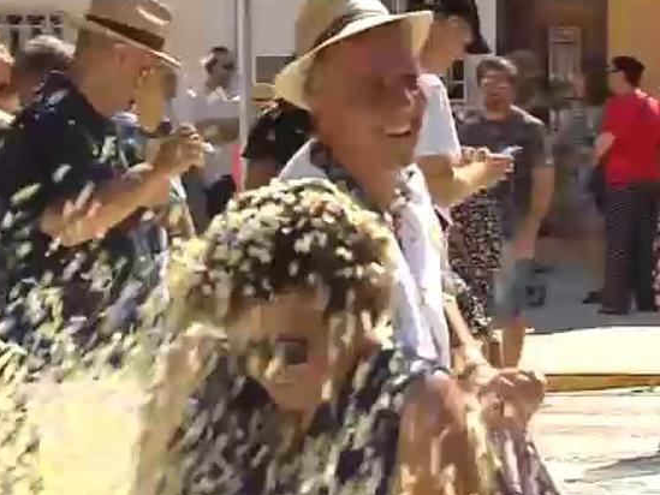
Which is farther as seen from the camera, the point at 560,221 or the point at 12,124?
the point at 560,221

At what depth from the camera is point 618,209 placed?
64.3ft

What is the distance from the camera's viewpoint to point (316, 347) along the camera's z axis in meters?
4.48

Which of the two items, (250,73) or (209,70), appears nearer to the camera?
(250,73)

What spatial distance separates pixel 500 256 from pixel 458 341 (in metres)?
7.57

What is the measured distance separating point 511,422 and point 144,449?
2.22 ft

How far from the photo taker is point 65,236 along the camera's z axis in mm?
7747

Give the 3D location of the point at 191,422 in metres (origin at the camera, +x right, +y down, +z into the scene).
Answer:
(-0.18, 0.23, 4.49)

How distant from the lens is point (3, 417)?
22.3 ft

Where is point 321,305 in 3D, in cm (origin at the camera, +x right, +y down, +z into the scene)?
(-1, 7, 445)

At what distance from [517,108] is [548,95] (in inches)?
356

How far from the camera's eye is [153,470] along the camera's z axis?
178 inches

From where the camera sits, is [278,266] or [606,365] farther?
[606,365]

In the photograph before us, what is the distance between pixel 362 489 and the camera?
459 centimetres

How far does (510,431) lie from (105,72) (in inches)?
128

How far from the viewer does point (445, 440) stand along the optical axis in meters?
4.57

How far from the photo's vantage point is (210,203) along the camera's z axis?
1211 centimetres

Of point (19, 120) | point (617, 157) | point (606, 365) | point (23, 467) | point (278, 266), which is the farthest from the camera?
point (617, 157)

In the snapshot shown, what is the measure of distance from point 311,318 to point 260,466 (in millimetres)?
208

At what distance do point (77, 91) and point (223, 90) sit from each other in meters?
12.5

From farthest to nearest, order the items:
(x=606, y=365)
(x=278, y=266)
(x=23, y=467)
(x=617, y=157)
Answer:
(x=617, y=157) > (x=606, y=365) > (x=23, y=467) > (x=278, y=266)

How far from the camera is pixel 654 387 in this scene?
51.4ft

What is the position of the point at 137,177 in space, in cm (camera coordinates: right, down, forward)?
(-43, -16, 785)
